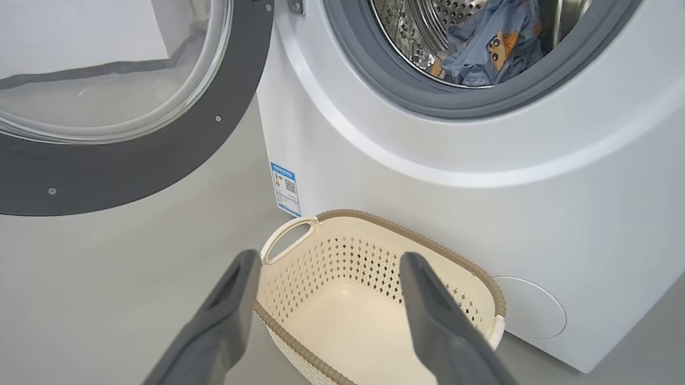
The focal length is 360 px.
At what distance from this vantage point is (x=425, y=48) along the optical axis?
64.1 centimetres

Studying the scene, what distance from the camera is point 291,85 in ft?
1.668

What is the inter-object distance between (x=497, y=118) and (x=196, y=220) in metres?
0.592

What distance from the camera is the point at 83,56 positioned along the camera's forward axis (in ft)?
1.102

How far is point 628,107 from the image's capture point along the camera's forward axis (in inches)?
11.70

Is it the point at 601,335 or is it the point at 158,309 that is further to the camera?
the point at 158,309

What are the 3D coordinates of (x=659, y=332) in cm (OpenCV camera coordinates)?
(44.2, 19.6, 49.3)

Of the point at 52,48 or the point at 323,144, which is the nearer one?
the point at 52,48

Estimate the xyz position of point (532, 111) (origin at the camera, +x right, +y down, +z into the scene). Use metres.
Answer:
(0.181, -0.077, 0.347)

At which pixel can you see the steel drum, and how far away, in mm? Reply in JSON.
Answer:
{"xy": [434, 2], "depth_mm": 641}

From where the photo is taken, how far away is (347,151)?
50.2 centimetres

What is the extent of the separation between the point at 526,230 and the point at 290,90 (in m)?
0.359

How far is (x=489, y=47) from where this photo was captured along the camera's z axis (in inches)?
17.16

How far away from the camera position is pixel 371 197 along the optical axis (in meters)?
0.521

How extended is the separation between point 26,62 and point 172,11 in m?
0.149

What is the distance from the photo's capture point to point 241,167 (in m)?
0.881

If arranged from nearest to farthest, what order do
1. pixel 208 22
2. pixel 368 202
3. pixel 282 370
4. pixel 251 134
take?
pixel 208 22, pixel 282 370, pixel 368 202, pixel 251 134

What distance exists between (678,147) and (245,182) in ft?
2.400
